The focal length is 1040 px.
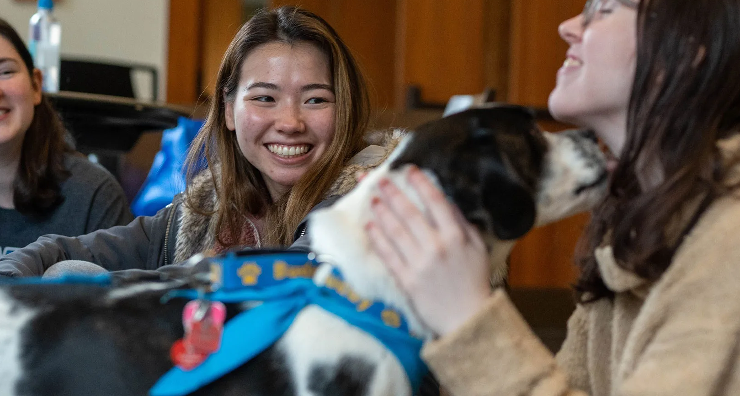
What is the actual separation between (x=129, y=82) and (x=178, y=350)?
3.18 meters

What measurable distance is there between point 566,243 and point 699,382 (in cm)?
366

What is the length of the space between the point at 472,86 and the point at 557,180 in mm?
4687

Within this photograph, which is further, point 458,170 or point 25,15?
point 25,15

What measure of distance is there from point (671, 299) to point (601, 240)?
24 cm

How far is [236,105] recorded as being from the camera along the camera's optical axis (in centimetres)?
188

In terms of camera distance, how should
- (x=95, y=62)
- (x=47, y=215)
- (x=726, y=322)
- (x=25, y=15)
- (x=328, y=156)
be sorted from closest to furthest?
(x=726, y=322) < (x=328, y=156) < (x=47, y=215) < (x=95, y=62) < (x=25, y=15)

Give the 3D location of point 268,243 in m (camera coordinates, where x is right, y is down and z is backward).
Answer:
(-0.17, 0.08, -1.78)

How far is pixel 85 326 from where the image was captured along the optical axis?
46.2 inches

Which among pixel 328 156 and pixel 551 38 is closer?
pixel 328 156

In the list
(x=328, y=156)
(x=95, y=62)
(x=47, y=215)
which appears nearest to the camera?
(x=328, y=156)

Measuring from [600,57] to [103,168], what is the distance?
4.93 ft

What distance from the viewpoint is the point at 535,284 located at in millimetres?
4748

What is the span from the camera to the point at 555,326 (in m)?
2.71

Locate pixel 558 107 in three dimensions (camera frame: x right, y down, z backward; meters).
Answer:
(0.24, -0.11, -1.29)

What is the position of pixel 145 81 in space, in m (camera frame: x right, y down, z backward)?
(-1.15, -0.60, -5.43)

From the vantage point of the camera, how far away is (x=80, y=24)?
529 centimetres

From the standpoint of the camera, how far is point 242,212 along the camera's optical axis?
6.07 ft

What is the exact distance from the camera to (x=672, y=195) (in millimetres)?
1151

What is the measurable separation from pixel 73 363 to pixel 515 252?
3745mm

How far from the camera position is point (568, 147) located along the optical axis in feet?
4.21

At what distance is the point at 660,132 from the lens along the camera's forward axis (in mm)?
1194
